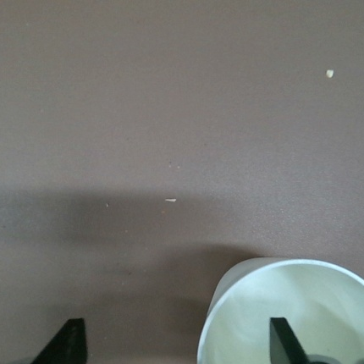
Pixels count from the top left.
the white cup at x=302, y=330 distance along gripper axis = 0.027 m.
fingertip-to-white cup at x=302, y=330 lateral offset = Right by 0.073 m.
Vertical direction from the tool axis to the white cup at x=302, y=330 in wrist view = Down.
